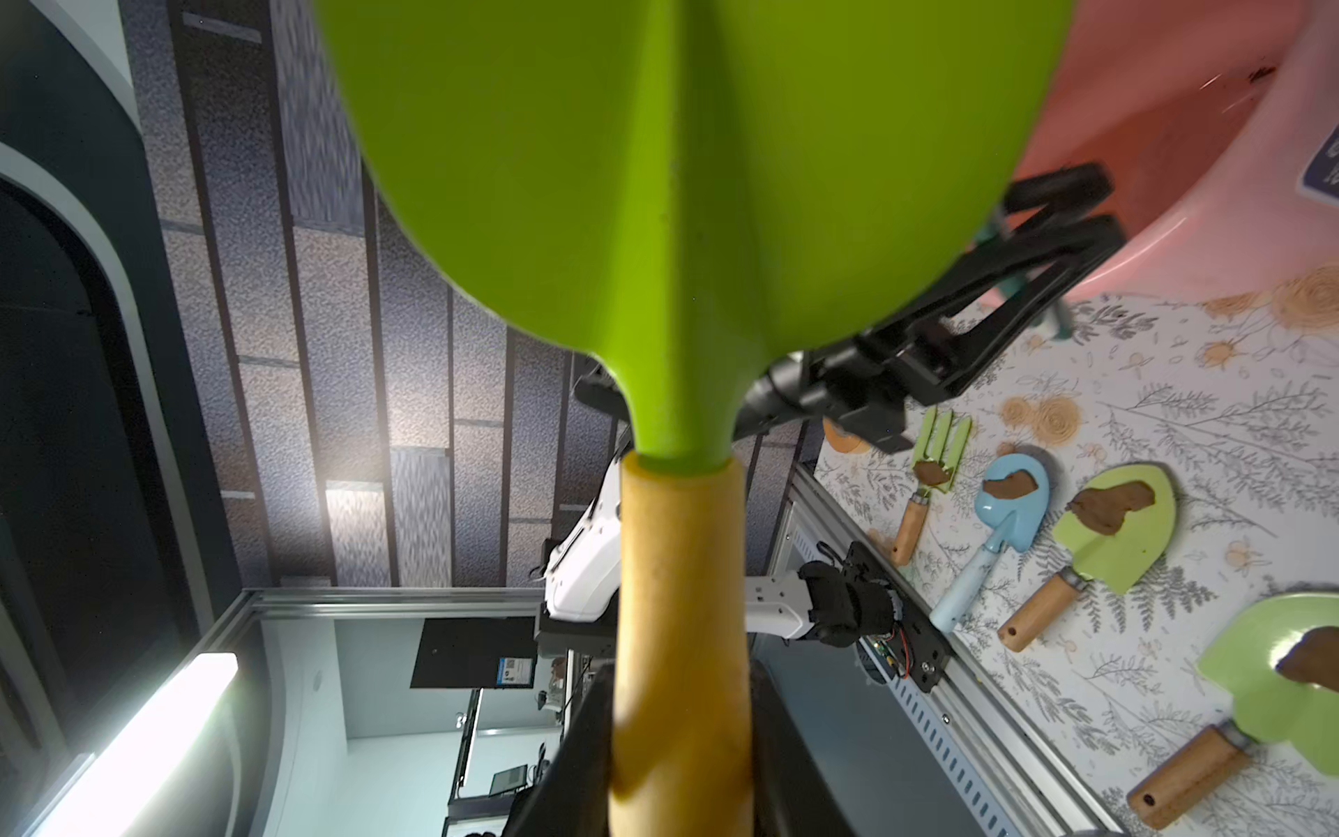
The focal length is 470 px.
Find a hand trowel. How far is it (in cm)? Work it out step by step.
Pixel: (1113, 530)
Endpoints: (1008, 647), (1165, 473)
Span in pixels = sqrt((1165 - 1008)**2 + (647 - 473)**2) = 234 px
True span ~ 18.3 cm
Depth = focal length * true span / span in pixels = 470 * 18.3 / 234 = 36.8 cm
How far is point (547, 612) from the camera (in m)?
0.466
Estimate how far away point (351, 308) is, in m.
0.621
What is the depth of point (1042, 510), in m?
0.432
